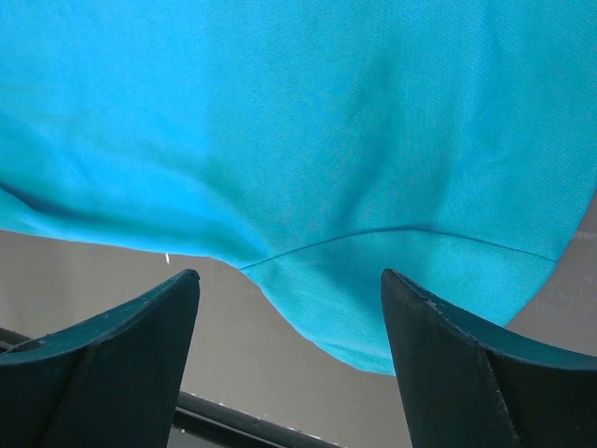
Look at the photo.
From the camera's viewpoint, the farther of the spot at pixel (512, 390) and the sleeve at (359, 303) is the sleeve at (359, 303).
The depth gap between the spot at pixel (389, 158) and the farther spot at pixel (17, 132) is 8.9 cm.
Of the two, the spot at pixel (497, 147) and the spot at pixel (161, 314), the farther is the spot at pixel (497, 147).
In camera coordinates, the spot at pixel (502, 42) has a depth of 16.7 cm.
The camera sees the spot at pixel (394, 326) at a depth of 13.2 cm.
